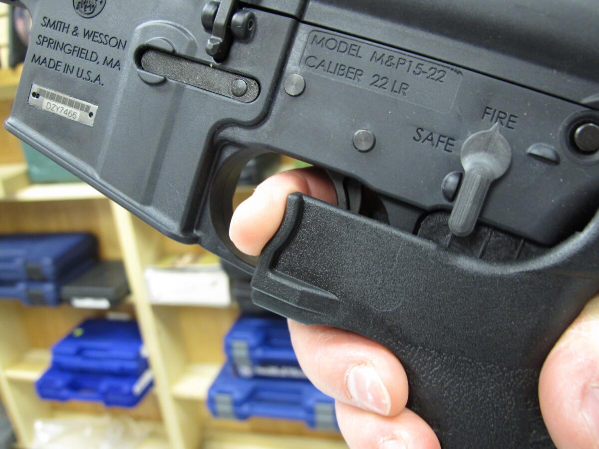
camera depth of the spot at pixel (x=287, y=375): 1.337 m
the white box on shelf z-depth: 1.280 m
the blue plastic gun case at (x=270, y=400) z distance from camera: 1.358 m
